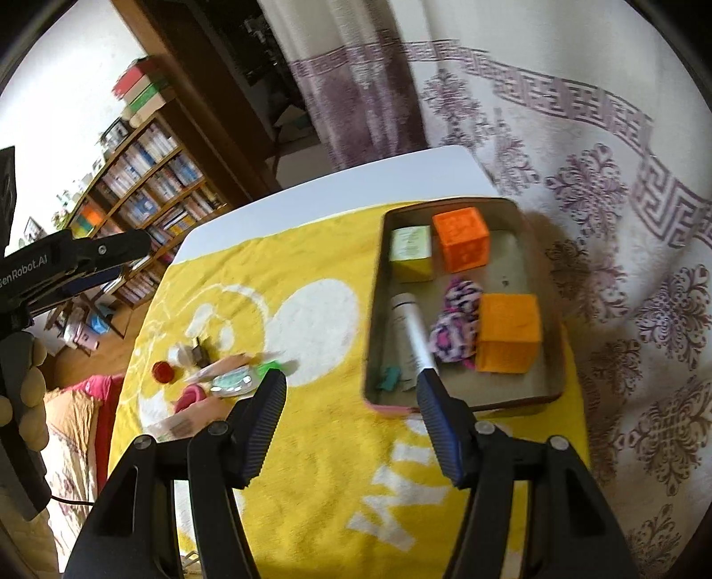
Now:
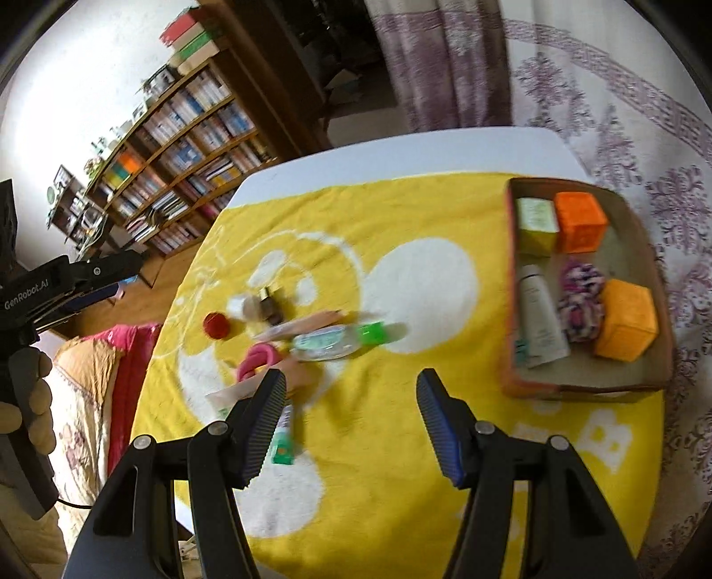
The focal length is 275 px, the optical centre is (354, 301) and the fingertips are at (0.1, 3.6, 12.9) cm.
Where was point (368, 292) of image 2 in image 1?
[270, 335]
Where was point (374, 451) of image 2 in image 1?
[276, 469]
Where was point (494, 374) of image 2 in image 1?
[364, 400]
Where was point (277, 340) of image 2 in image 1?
[202, 381]
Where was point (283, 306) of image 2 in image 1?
[210, 352]
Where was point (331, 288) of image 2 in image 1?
[244, 334]
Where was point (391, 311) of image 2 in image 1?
[287, 350]
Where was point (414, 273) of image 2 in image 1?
[307, 314]
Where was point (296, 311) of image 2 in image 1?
[219, 356]
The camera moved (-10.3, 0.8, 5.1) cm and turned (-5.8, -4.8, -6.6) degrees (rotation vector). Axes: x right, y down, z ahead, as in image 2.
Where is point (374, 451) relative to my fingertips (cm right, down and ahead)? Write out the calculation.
Same point in image 1: (276, 469)
Lens distortion: too large to triangulate
Depth by eye ~ 22.7 cm
Right of the camera ~ 1.8 cm
Down from the camera ~ 13.9 cm
From the fingertips = (right, down, depth) - fingertips = (1.8, 13.9, 22.7) - (0.1, 3.6, 12.9) = (1.7, 10.3, 9.8) cm
Between the fingers? no
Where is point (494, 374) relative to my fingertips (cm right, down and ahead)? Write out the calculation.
Same point in image 1: (364, 400)
Lens distortion: too large to triangulate
Depth by eye ~ 23.1 cm
Right of the camera ~ 13.3 cm
Down from the camera ~ 7.0 cm
From the fingertips = (right, down, depth) - fingertips = (13.3, 7.0, 23.1) - (0.1, 3.6, 12.9) = (13.2, 3.4, 10.2) cm
Between the fingers? no
